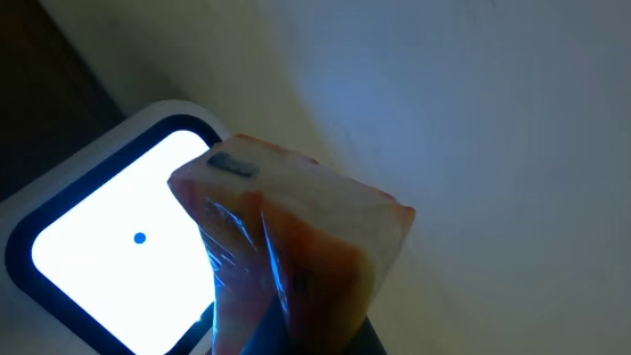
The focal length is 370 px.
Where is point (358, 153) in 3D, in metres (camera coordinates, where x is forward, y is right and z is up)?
(0.196, 0.023, 0.013)

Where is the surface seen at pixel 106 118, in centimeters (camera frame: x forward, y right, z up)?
(22.6, -12.9, 3.6)

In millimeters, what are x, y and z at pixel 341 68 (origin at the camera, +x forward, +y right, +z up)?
(178, 12, 52)

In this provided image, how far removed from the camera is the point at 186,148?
16.1cm

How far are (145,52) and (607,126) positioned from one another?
0.763 feet

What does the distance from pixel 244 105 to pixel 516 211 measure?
0.498ft

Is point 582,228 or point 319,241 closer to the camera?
point 319,241

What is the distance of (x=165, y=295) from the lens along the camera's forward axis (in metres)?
0.146

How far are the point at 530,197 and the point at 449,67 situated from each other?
7.4cm

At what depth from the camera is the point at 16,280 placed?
0.377ft

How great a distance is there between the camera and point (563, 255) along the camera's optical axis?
185 mm

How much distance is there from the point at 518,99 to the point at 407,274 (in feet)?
0.383

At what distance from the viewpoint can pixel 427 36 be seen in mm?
160

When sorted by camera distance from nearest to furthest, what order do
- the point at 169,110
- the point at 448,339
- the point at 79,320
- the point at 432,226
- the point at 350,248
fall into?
the point at 350,248, the point at 79,320, the point at 169,110, the point at 432,226, the point at 448,339

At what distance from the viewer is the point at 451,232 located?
0.200 metres

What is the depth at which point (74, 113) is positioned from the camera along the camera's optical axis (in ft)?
0.693

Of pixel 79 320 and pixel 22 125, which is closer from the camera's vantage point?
pixel 79 320

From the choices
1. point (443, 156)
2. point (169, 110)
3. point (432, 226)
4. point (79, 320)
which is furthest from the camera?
point (432, 226)

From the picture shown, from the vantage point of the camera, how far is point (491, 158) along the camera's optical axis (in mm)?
175

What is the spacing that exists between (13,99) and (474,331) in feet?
0.953

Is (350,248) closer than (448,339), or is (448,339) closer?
(350,248)

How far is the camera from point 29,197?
0.122 m
